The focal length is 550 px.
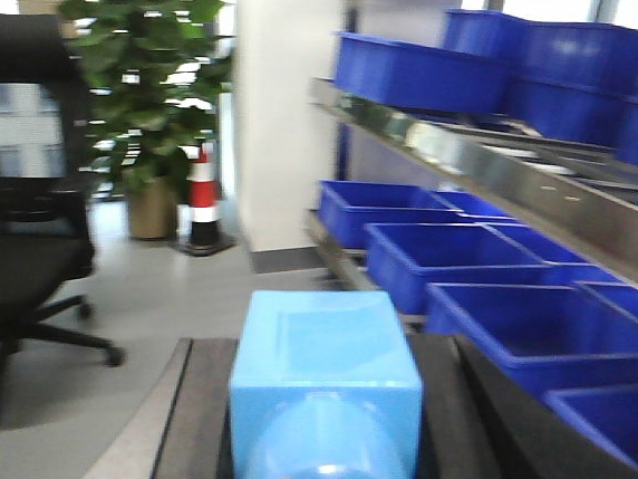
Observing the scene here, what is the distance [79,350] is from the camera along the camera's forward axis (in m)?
1.97

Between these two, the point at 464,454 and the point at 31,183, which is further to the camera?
the point at 31,183

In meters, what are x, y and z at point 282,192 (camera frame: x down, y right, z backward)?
(-0.211, -0.165, -2.484)

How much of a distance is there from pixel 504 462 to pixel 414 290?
4.193 ft

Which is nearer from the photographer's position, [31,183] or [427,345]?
[427,345]

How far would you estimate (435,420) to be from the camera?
92 millimetres

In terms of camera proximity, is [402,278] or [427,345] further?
[402,278]

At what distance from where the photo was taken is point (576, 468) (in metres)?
0.07

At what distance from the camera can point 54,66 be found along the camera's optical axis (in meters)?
1.82

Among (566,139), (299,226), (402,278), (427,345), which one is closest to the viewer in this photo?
(427,345)

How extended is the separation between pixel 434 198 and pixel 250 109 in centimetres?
84.4

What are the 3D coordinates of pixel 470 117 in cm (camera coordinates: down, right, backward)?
(-37.3, 46.1, -170.2)

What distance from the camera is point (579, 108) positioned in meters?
1.58

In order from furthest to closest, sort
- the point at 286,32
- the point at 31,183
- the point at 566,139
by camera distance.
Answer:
the point at 286,32 > the point at 31,183 > the point at 566,139

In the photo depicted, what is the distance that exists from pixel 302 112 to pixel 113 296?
110.0 cm

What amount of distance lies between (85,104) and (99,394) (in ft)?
3.17

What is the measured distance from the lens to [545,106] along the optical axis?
1.62 meters

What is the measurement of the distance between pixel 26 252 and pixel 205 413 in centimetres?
186.2

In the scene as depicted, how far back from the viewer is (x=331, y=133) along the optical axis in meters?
2.42

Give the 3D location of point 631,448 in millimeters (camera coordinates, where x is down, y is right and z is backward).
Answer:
(373, 559, -1014)

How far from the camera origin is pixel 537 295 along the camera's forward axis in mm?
1331

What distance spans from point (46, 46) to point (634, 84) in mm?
1768

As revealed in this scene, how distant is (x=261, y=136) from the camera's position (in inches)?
93.10
